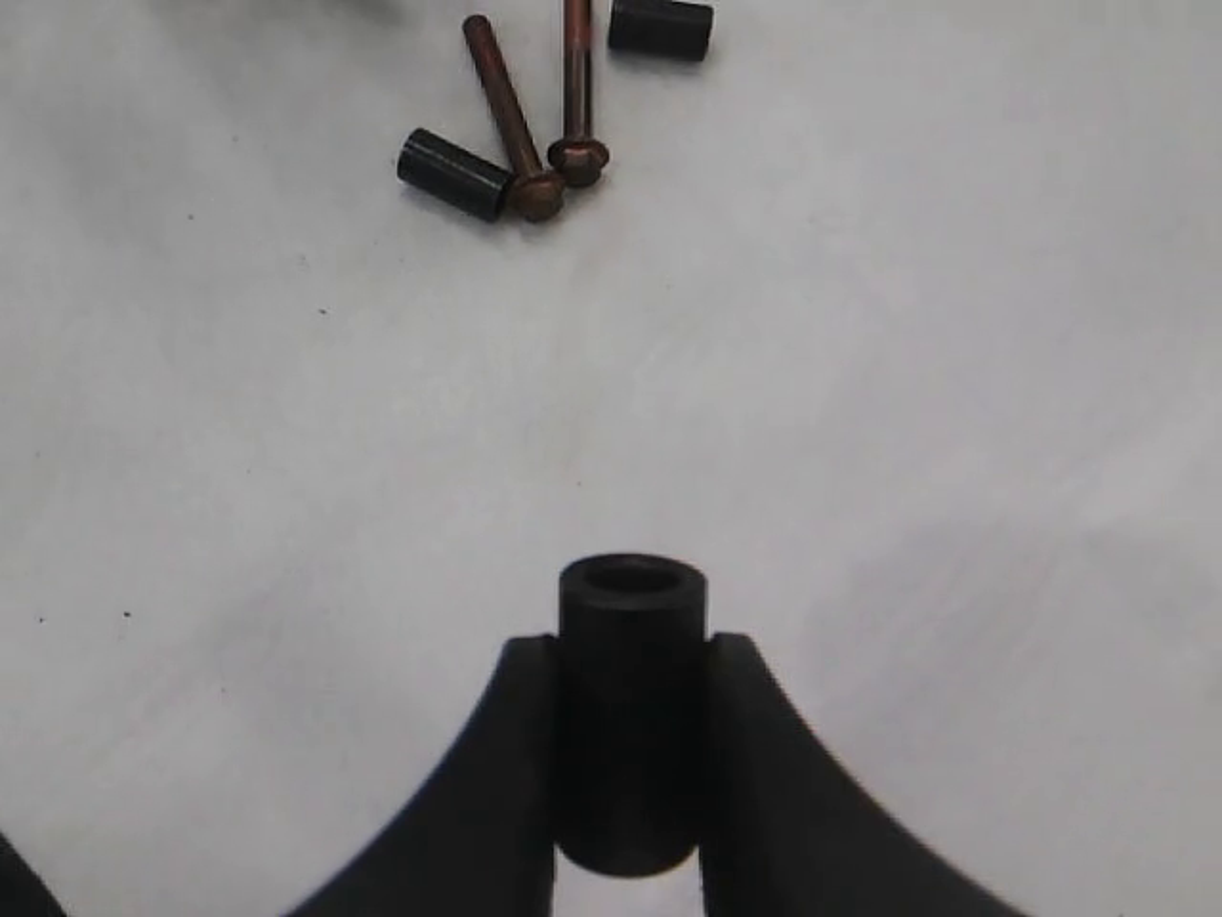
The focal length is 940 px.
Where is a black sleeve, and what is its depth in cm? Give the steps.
Location: (631, 715)
Opposite edges: (632, 554), (632, 875)
Size in pixels = 875 - 554 = 321 px
Actual size ≈ 3.6 cm
Depth = focal length * actual size / size in pixels = 940 * 3.6 / 321 = 10.5 cm
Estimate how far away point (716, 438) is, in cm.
30.7
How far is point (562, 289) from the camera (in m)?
0.310
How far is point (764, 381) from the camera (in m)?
0.313
